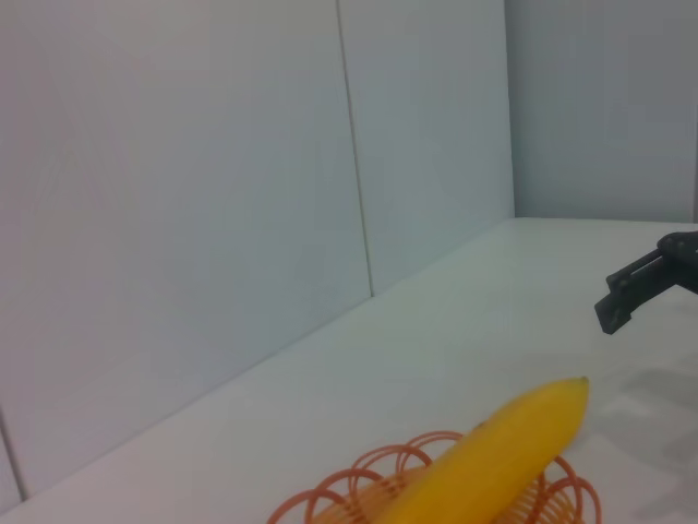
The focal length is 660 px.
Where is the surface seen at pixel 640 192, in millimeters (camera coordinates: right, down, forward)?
(384, -93, 862)

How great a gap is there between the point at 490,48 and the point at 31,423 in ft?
2.257

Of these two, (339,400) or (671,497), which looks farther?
(339,400)

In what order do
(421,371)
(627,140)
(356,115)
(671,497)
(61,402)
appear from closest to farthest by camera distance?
(671,497), (61,402), (421,371), (356,115), (627,140)

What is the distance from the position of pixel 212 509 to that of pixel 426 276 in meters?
0.425

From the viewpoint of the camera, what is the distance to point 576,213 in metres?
0.921

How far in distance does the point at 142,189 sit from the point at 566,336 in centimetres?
36.4

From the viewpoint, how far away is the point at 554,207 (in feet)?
3.072

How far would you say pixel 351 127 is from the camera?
2.135 feet

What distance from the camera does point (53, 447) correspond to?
448mm

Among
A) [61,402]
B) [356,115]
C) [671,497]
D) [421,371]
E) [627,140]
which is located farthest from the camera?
[627,140]

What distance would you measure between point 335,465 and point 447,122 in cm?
48.9

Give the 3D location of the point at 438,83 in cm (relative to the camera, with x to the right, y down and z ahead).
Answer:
(11.2, -20.9, 76.7)

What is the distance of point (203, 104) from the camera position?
0.509m

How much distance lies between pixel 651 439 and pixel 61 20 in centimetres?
44.9

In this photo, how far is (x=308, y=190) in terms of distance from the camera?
0.613 meters

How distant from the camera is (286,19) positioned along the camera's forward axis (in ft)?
1.861

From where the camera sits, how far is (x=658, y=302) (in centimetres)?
61.1

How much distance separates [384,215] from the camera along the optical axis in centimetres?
71.5

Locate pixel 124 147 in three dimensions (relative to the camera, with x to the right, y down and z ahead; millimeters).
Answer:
(-150, -81, 461)

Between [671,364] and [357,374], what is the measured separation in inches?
9.38

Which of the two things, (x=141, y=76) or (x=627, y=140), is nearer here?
(x=141, y=76)

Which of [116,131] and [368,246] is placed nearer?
[116,131]
